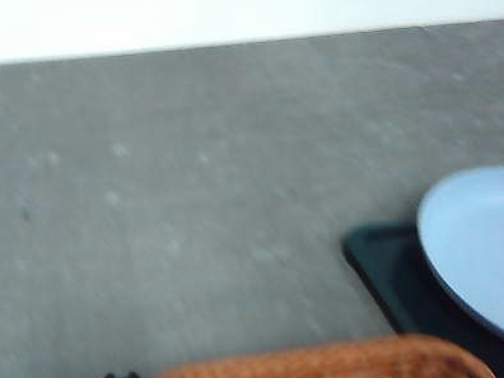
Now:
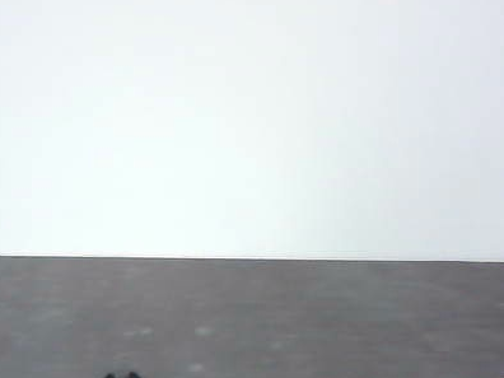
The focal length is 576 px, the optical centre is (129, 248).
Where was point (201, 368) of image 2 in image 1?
[117, 197]
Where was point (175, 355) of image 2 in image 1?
[86, 184]
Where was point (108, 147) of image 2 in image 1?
out of view
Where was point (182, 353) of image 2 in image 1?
[95, 180]
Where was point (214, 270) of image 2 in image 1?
[132, 68]
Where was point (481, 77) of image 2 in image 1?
out of view
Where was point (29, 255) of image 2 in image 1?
out of view
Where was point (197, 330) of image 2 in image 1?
[113, 149]
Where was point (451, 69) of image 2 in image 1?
out of view
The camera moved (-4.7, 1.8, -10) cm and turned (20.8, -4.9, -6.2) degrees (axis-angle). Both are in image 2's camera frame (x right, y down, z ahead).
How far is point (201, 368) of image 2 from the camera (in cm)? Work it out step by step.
Same point in image 1: (117, 197)
Lens distortion: small
With the camera's turn undone = (117, 197) rotated by (-20.8, 4.9, 6.2) degrees = (161, 412)
Disparity in y = 412 - 368 = 44 px
Pixels from centre = 412 - 248 = 164 px
Depth = (focal length * move down - pixels from centre * move ahead) / disparity = (576 * 1.8 - 164 * (-10)) / 44 = (1036.8 - (-1640)) / 44 = 2676.8 / 44 = 60.8 cm
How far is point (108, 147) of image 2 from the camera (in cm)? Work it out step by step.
Same point in image 1: out of view, so can't triangulate
Depth by eye ~ 78.8 cm
